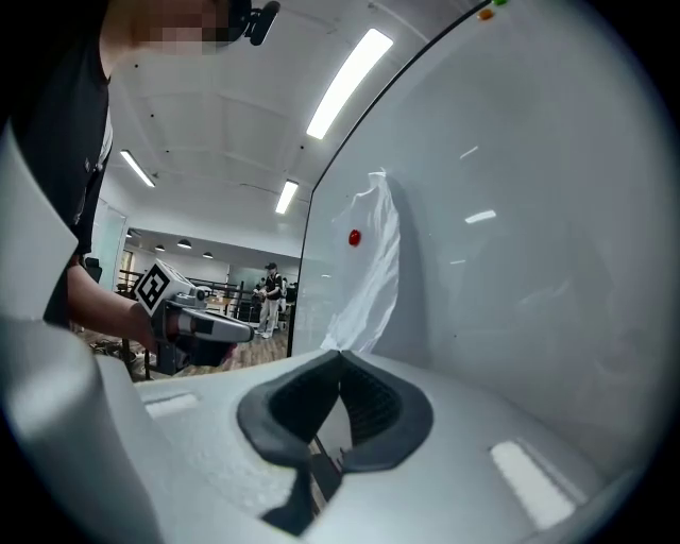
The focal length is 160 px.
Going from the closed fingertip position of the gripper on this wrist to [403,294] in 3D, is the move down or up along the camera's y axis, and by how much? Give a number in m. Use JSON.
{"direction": "up", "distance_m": 0.026}

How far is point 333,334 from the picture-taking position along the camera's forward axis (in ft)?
0.902

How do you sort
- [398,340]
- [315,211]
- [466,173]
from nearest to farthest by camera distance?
[466,173] < [398,340] < [315,211]

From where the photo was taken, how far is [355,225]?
11.87 inches

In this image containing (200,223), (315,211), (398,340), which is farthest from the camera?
(200,223)

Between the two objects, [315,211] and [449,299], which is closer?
[449,299]

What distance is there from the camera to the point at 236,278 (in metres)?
4.676

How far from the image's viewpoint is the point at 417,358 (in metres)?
0.136

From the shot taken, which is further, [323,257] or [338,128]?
[338,128]

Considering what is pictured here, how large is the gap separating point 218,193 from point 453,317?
5.225 metres

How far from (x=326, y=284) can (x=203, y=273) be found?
5843 mm

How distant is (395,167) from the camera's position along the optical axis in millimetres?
213

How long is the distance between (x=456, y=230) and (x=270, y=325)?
161.69 inches

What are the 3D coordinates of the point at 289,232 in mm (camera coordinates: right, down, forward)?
(-1493, -1090, 4410)

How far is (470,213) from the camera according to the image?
11.2 centimetres

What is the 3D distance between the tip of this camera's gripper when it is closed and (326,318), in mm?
257

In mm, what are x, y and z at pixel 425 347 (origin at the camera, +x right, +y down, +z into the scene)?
(78, 73, 131)

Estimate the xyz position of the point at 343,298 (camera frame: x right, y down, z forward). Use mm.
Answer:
(4, 52, 293)

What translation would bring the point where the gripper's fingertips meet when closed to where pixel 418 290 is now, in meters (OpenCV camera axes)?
(0.085, -0.032, 0.046)

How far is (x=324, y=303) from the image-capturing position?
38.2 cm

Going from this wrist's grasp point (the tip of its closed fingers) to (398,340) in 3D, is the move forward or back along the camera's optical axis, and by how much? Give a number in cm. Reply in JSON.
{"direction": "forward", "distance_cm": 5.5}

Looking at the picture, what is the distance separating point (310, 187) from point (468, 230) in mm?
3951

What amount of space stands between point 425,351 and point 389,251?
0.347ft

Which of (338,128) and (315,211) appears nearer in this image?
(315,211)

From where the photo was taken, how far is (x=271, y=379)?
0.060m

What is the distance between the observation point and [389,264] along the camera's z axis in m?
0.157

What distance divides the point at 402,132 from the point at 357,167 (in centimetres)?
14.8
